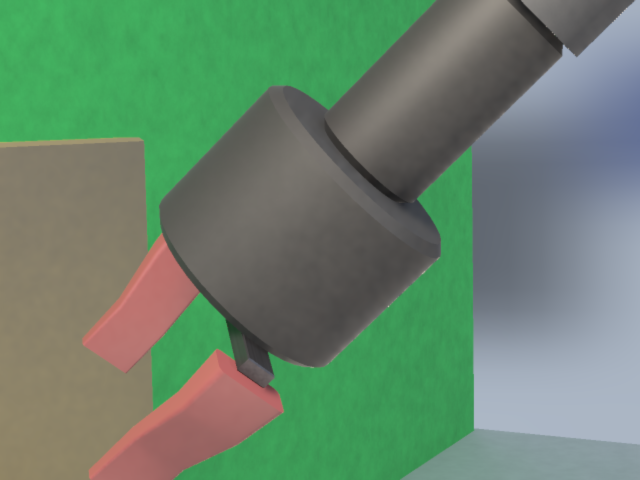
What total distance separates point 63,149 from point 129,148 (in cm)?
10.9

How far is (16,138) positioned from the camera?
274.9 cm

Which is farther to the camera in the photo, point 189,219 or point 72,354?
point 72,354

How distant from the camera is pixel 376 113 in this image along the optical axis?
425mm

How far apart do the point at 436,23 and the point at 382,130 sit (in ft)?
0.128

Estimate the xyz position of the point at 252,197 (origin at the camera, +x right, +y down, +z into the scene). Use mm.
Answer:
(-22, -14, 417)

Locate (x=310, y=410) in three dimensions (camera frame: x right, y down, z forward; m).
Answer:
(-0.030, 0.530, 4.024)

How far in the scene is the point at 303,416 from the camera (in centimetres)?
398.2

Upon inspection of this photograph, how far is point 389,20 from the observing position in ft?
14.751

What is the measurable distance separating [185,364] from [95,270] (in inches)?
81.93

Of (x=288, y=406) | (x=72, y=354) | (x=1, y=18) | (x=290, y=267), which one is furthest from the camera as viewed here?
(x=288, y=406)

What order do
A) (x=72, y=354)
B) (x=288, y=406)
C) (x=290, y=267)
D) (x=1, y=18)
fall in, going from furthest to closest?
1. (x=288, y=406)
2. (x=1, y=18)
3. (x=72, y=354)
4. (x=290, y=267)

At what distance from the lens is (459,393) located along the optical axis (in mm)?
5214

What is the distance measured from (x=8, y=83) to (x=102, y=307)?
151.6 centimetres

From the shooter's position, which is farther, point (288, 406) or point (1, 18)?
point (288, 406)

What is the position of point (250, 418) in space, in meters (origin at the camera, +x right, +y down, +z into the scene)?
(-0.022, 0.058, 0.419)

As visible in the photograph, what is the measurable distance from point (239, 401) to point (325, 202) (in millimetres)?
69

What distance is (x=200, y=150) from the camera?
3.410 meters

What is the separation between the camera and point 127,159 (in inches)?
53.41

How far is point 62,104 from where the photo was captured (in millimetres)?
2886

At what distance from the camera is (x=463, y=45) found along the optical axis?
41.5 cm

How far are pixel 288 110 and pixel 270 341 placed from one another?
0.076m
